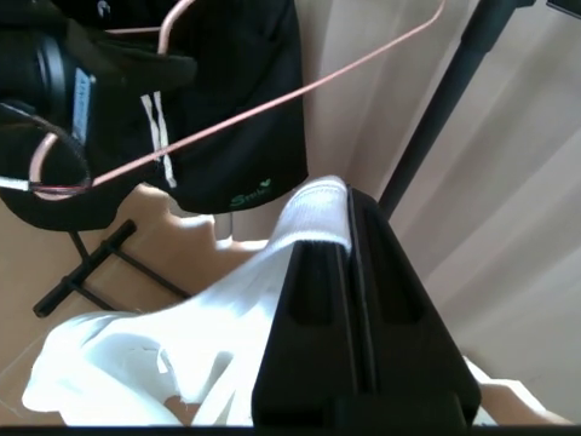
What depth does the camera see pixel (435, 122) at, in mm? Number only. 309
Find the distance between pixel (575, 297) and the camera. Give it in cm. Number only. 84.3
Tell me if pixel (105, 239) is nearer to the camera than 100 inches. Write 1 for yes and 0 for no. 1
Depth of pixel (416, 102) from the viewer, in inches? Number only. 28.3
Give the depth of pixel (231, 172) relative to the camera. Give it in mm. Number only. 667
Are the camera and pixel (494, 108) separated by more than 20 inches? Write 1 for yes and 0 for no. 1
